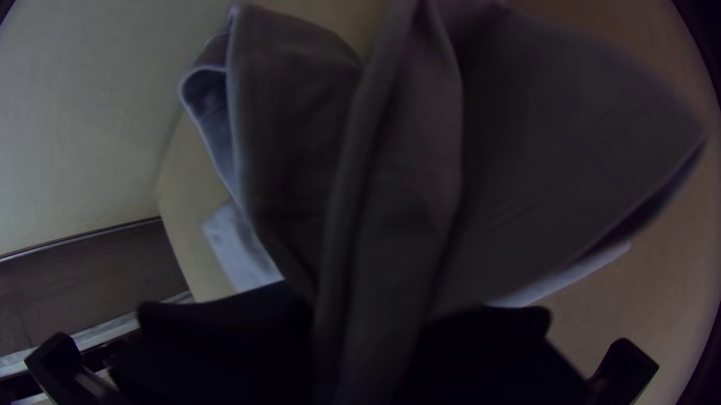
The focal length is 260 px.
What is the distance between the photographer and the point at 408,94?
0.347 ft

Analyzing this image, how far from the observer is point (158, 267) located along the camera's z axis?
0.538m

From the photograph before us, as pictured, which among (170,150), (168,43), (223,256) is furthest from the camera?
(170,150)

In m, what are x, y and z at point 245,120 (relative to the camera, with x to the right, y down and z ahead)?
(-0.042, -0.037, 0.102)

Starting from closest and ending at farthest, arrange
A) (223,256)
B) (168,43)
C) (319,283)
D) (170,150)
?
1. (319,283)
2. (168,43)
3. (223,256)
4. (170,150)

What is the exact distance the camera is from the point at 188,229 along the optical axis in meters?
0.367

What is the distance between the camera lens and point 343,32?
0.600 ft

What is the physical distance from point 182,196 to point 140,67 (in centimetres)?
21.7

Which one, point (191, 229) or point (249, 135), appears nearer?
point (249, 135)

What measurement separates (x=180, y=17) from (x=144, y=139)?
220mm

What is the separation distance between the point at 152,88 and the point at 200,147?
115 mm

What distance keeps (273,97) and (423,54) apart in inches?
2.90

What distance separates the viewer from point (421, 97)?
10.7 centimetres

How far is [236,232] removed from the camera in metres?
0.282

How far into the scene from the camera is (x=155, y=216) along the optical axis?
54.7 centimetres

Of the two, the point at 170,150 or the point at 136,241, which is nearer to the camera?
the point at 170,150

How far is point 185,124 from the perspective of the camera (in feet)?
1.069

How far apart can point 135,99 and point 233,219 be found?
22.6cm

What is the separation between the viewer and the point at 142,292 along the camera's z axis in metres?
0.475

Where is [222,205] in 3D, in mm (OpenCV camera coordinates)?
(-146, -1, 289)

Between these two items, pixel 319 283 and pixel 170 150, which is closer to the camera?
pixel 319 283

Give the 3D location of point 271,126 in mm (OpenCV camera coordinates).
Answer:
(-31, -34, 105)

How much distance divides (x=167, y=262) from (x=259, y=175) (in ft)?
2.149
